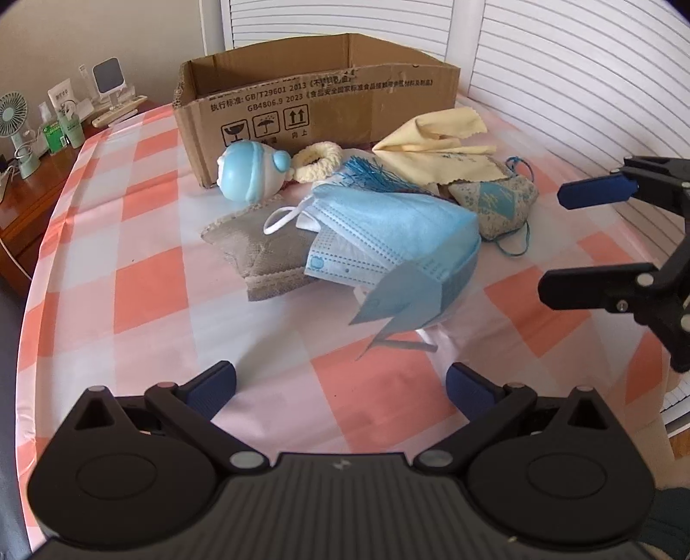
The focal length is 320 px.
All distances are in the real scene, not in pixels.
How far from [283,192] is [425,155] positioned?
0.385 feet

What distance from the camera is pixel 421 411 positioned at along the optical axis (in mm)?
136

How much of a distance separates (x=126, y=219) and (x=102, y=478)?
0.238 m

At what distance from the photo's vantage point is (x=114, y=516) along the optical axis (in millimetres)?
32

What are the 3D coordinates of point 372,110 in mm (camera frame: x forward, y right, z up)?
(238, 26, 148)

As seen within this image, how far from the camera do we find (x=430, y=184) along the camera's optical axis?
0.703 ft

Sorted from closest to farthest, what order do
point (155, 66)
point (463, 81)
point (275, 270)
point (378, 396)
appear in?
point (378, 396), point (275, 270), point (463, 81), point (155, 66)

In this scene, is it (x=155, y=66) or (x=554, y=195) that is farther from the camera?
(x=155, y=66)

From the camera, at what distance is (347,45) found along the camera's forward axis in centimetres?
37.8

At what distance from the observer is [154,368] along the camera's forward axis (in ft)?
0.481

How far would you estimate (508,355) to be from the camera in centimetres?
15.0

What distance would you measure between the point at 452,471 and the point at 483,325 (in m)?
0.125

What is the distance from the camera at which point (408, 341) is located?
0.156 metres

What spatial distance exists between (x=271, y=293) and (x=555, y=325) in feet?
0.539

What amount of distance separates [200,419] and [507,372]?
0.465 ft

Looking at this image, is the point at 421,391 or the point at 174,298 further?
the point at 174,298

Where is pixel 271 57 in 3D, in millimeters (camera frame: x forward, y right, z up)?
(355, -96, 320)

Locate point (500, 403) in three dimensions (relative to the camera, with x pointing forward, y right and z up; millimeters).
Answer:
(80, 46, -33)

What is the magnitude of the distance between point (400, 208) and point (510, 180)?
127 mm

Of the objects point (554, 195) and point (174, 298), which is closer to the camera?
point (174, 298)

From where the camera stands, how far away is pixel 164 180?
0.247 metres

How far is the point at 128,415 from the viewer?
7.3 cm

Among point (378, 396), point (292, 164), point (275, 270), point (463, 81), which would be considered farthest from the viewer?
point (463, 81)
